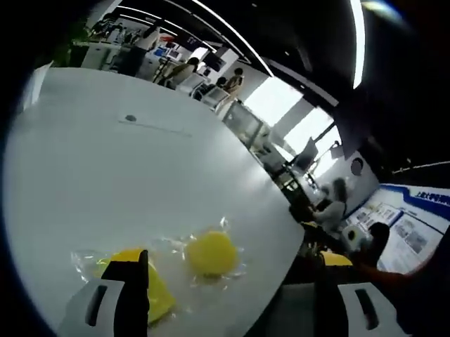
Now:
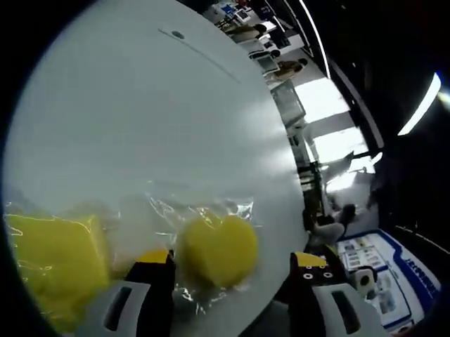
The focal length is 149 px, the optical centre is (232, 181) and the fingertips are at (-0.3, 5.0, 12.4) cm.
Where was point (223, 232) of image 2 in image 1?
[206, 242]
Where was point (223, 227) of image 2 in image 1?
[205, 239]
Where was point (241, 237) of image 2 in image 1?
[219, 241]
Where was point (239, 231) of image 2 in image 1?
[216, 238]
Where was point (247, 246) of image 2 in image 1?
[225, 246]
